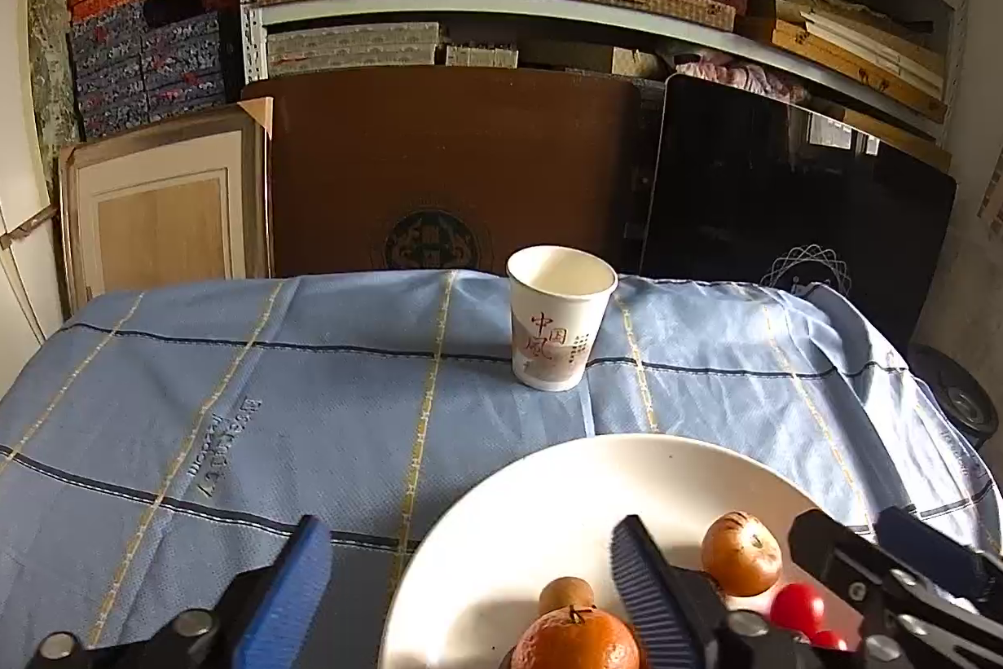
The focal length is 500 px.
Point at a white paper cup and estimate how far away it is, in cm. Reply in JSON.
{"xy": [556, 330], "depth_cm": 31.6}
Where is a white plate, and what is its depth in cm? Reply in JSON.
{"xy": [542, 517], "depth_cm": 25.1}
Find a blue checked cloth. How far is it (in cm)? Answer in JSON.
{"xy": [171, 433], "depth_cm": 30.5}
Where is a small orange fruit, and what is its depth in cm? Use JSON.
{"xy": [578, 657], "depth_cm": 14.7}
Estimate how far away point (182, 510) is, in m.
0.261
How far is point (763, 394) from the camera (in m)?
0.361
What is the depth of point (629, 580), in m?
0.105
